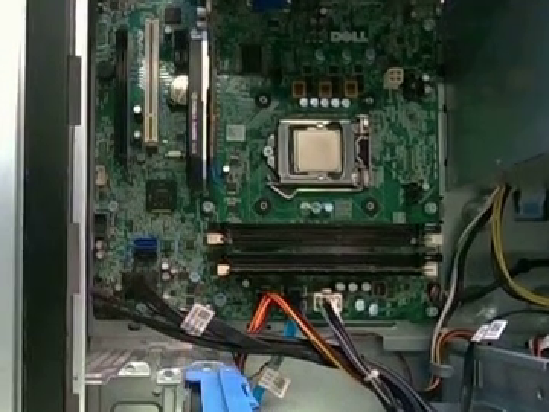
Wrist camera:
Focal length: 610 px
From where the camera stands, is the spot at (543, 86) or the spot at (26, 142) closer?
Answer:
spot at (26, 142)
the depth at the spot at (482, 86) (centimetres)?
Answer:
41.1
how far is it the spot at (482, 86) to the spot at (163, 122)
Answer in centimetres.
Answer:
20.9
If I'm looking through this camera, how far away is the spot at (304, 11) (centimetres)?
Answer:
45.1
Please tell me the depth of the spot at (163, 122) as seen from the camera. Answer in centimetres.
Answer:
42.4
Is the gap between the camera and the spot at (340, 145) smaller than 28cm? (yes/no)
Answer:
no
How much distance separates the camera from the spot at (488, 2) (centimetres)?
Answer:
40.7
